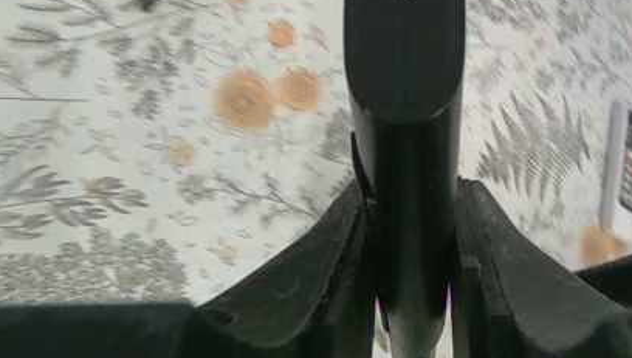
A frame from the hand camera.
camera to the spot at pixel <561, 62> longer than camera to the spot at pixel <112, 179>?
Yes.
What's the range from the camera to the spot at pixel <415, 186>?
8.6 cm.
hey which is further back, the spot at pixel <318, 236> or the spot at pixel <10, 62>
The spot at pixel <10, 62>.
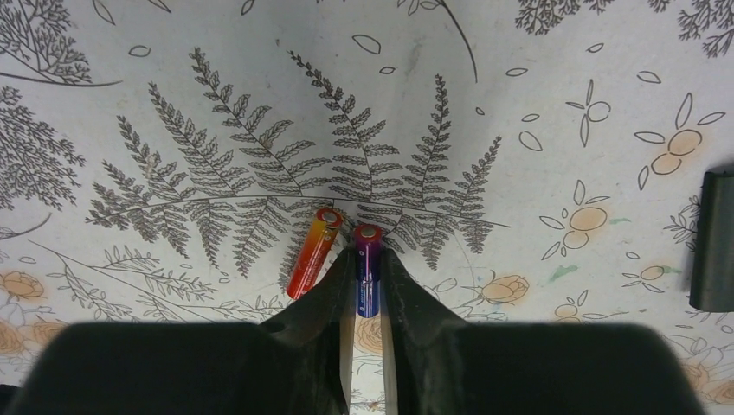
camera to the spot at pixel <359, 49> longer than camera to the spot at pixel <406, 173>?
No.
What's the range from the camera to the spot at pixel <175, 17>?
10.4 cm.
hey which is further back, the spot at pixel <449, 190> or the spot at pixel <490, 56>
The spot at pixel <449, 190>.
